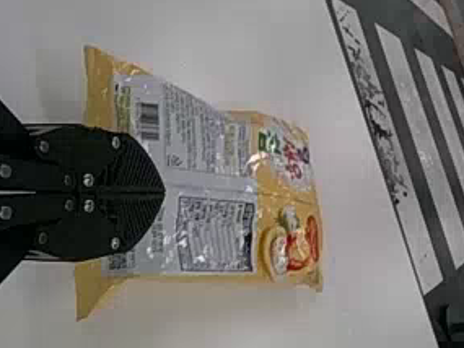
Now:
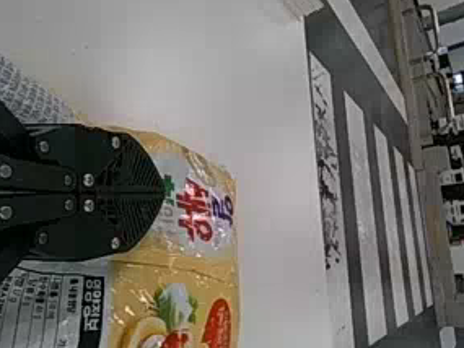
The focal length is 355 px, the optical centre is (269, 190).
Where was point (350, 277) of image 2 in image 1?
[422, 207]
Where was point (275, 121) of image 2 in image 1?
[314, 77]
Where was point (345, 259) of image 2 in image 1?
[413, 191]
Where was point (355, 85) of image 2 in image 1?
[385, 12]
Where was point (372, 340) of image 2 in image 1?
[457, 264]
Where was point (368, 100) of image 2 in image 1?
[402, 23]
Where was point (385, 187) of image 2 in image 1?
[440, 111]
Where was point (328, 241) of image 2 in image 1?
[391, 177]
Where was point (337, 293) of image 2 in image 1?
[412, 225]
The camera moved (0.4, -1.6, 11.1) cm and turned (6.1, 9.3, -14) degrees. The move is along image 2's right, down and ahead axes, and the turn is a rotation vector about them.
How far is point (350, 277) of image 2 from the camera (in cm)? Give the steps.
Same point in image 1: (422, 207)
Lens distortion: small
With the camera's turn undone = (422, 207) rotated by (-6.1, -9.3, 14) degrees = (347, 272)
Parallax in y = 272 - 277 = -5 px, too small to triangulate
Estimated depth ≈ 269.6 cm
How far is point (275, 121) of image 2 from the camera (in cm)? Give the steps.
Same point in image 1: (314, 77)
Lens distortion: small
With the camera's turn undone = (314, 77) rotated by (-6.1, -9.3, 14) degrees = (277, 125)
Parallax in y = 125 - 121 = 4 px, too small to triangulate
Estimated depth ≈ 47.1 cm
